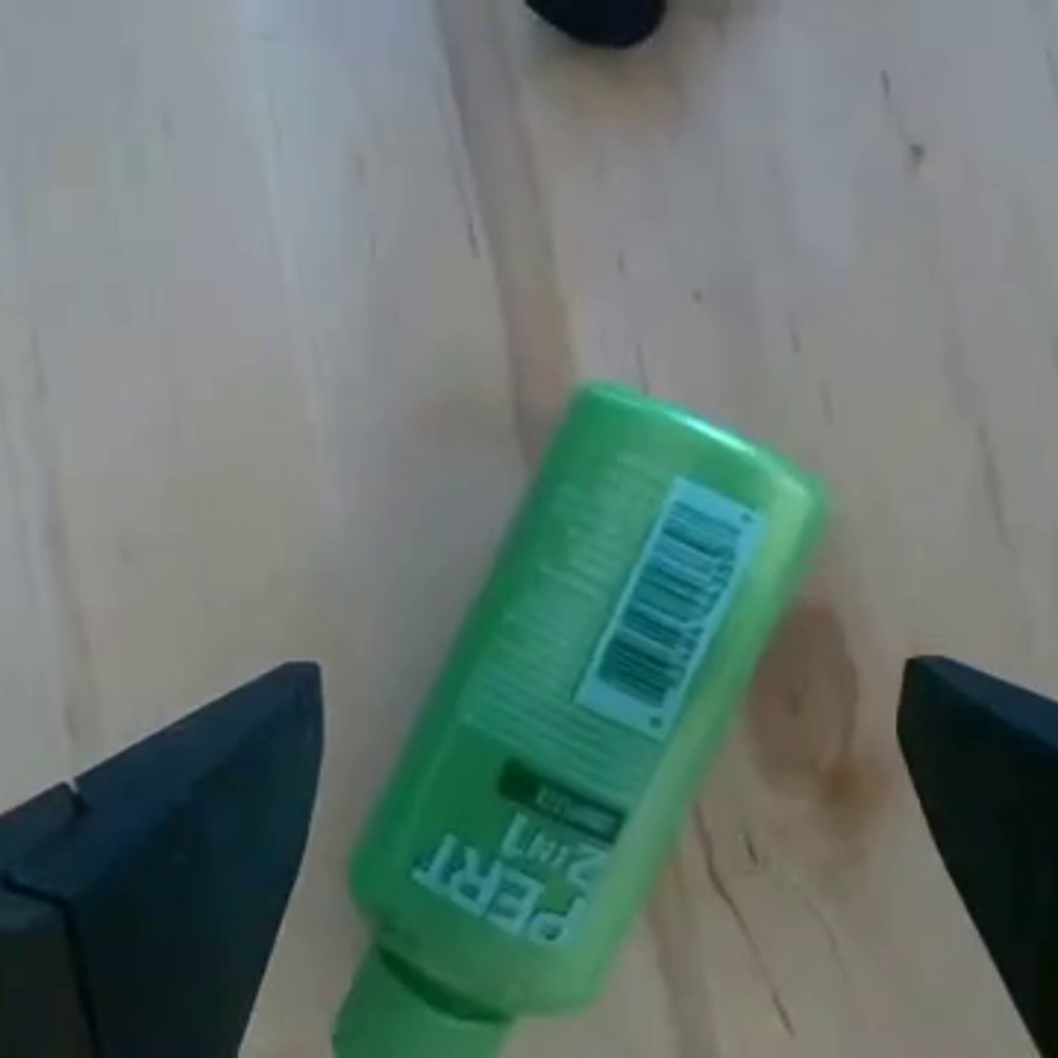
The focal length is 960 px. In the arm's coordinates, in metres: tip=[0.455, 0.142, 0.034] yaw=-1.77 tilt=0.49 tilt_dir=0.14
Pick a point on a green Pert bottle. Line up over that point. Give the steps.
Green Pert bottle: pixel (668, 524)
Spot straight below the gripper: (635, 688)
Gap right in the picture ~ 0.003 m
Gap up in the picture ~ 0.020 m
Picture right, in the arm's axes = (cos(yaw), sin(yaw)) = (cos(-1.77), sin(-1.77)) = (-0.198, -0.980)
Picture up, in the arm's axes = (-sin(yaw), cos(yaw)) = (0.980, -0.198)
Move = gap right * picture right + gap up * picture up = 0.003 * (-0.198, -0.980) + 0.020 * (0.980, -0.198) = (0.019, -0.007) m
Target = tip + move = (0.455, 0.142) + (0.019, -0.007) = (0.474, 0.135) m
Distance to move = sqrt(0.019**2 + (-0.007)**2) = 0.02025 m
Lined up to begin with (within 0.02 m)? 0.02025 >= 0.02, so no
